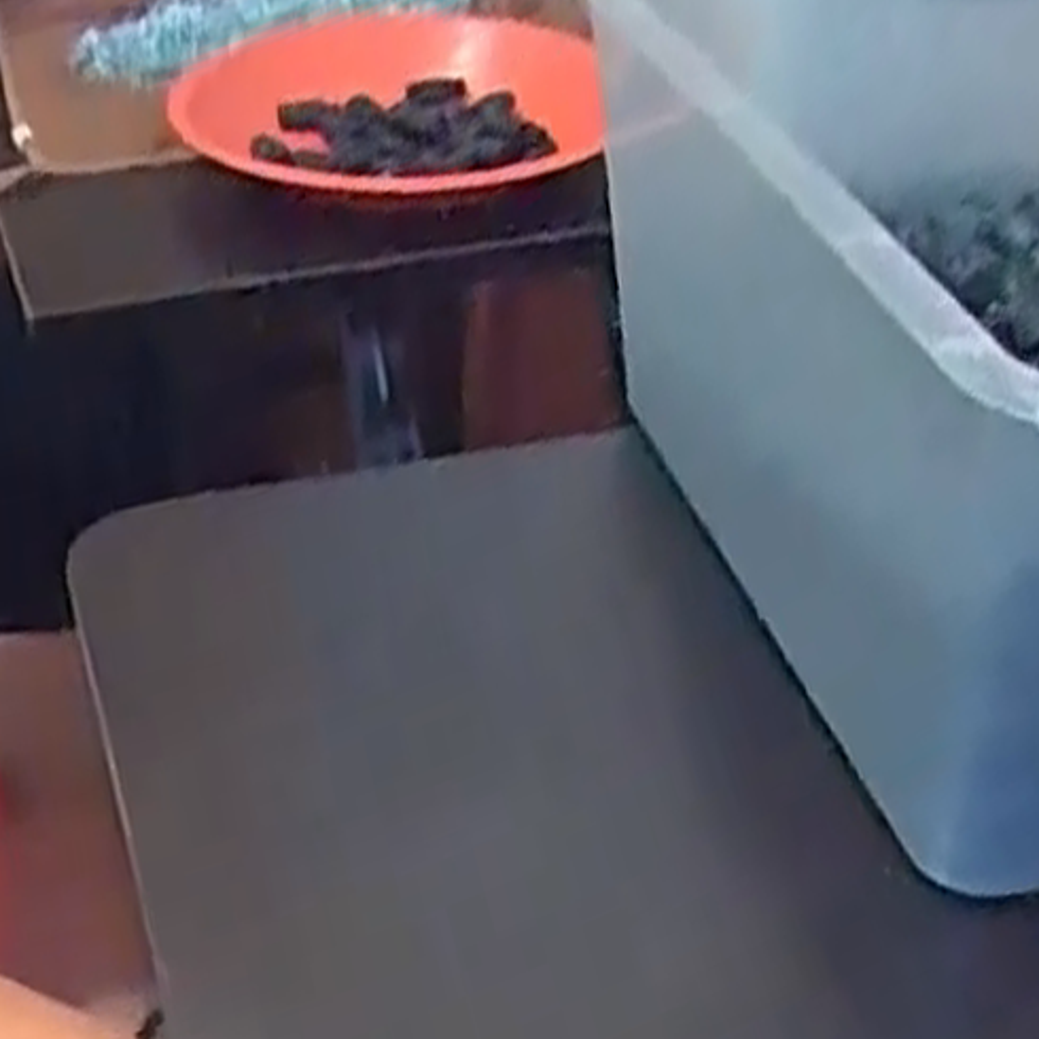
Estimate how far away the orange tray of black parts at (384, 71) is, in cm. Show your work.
Edge pixels: (166, 103), (602, 103)
Real size ≈ 19.8 cm
Size in the image = 602 - 166 = 436 px
Focal length ≈ 1700 px
Depth = focal length * real size / size in the image = 1700 * 19.8 / 436 = 77.2 cm
